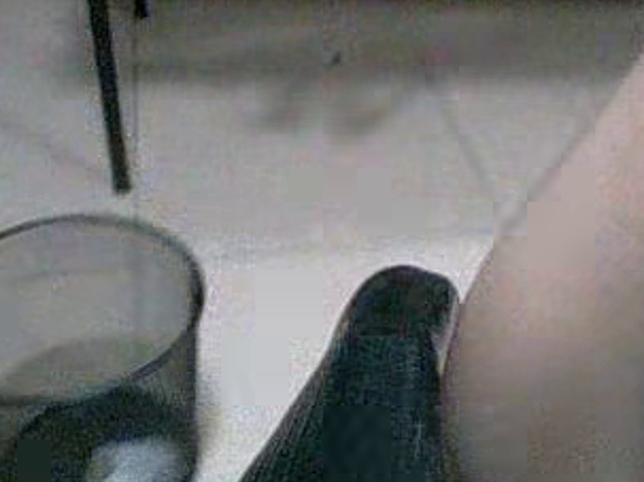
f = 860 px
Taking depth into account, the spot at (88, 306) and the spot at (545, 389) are 90.8 cm apart.
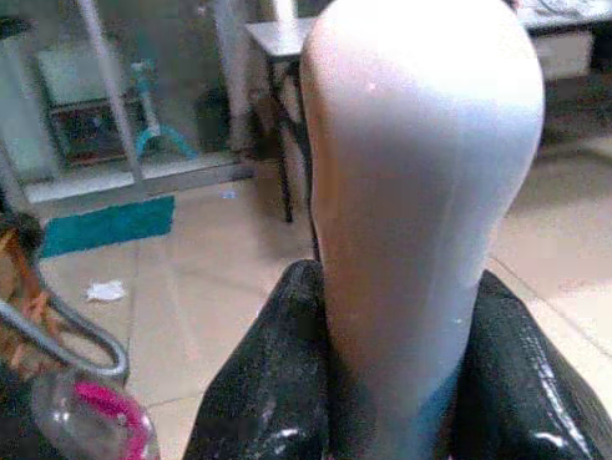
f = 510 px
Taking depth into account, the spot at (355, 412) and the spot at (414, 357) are 1.4 cm apart.
